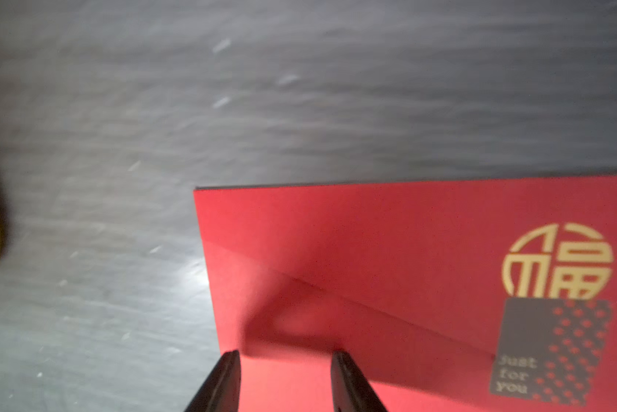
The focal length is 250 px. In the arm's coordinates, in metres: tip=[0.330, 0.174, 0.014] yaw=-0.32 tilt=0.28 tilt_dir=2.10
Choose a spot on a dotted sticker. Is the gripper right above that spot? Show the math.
Dotted sticker: at (549, 352)
Going straight down, the gripper lands at: (294, 363)
Gap right in the picture ≈ 0.078 m
Gap up in the picture ≈ 0.019 m
Picture right, in the arm's axes = (cos(yaw), sin(yaw)) = (cos(-0.32), sin(-0.32)) = (0.949, -0.315)
Picture up, in the arm's axes = (-sin(yaw), cos(yaw)) = (0.315, 0.949)
Move = gap right × picture right + gap up × picture up = 0.078 × (0.949, -0.315) + 0.019 × (0.315, 0.949) = (0.080, -0.007) m
Target = tip + move = (0.330, 0.174) + (0.080, -0.007) = (0.410, 0.167) m
Length of the move = √(0.080² + (-0.007)²) = 0.080 m
Lined up (within 0.02 m)? 0.080 ≥ 0.02, so no
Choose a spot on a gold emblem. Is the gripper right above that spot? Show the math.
Gold emblem: at (556, 263)
Going straight down, the gripper lands at: (294, 363)
Gap right in the picture ≈ 0.073 m
Gap up in the picture ≈ 0.046 m
Picture right, in the arm's axes = (cos(yaw), sin(yaw)) = (cos(-0.32), sin(-0.32)) = (0.949, -0.315)
Picture up, in the arm's axes = (-sin(yaw), cos(yaw)) = (0.315, 0.949)
Move = gap right × picture right + gap up × picture up = 0.073 × (0.949, -0.315) + 0.046 × (0.315, 0.949) = (0.084, 0.021) m
Target = tip + move = (0.330, 0.174) + (0.084, 0.021) = (0.414, 0.195) m
Length of the move = √(0.084² + 0.021²) = 0.087 m
Lined up (within 0.02 m)? 0.087 ≥ 0.02, so no
